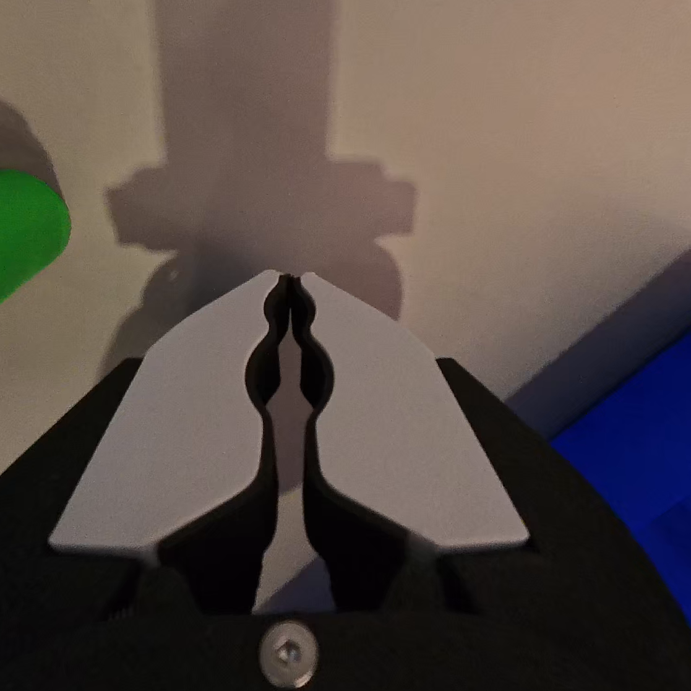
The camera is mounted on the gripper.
- What depth does the camera see pixel 574,205 at?
- 7 in
- From the camera's point of view, is pixel 683,604 or pixel 70,432 farther away?
- pixel 683,604
- Camera distance of pixel 415,77?
- 6 in
- how far away is pixel 682,30 from the camera in this shot
- 6 in
- Compare the depth of pixel 483,526 and pixel 480,173; which is closer to the camera?
- pixel 483,526
- Please compute the straight-line distance between pixel 683,604 and pixel 483,526.
- 4 in
